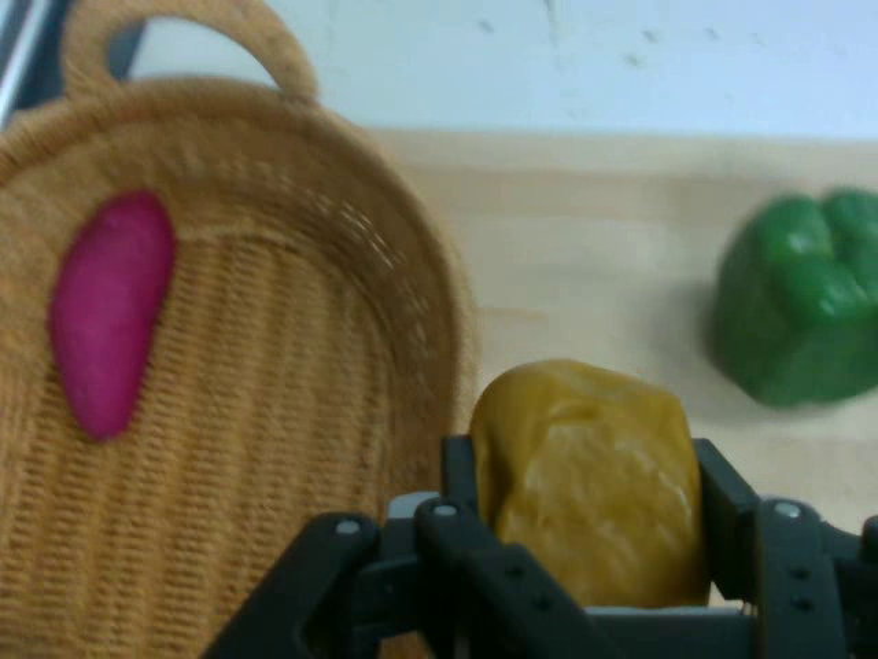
<question>How long would a straight line from the magenta vegetable @ (111, 313) to the yellow-brown lumpy vegetable @ (593, 481) be? Tell me briefly.</question>
<answer>Approximately 269 millimeters.</answer>
<question>Length of the magenta vegetable @ (111, 313) (longest side)? Tell me briefly.</question>
<answer>It measures roughly 106 millimeters.</answer>
<question>Depth check: which is nearer the camera, the pepper or the basket? Tell me briefly.</question>
<answer>I'd say the pepper.</answer>
<question>farther from camera: the yellow-brown lumpy vegetable @ (593, 481) or the magenta vegetable @ (111, 313)? Tell me briefly.</question>
<answer>The farther one is the magenta vegetable.</answer>
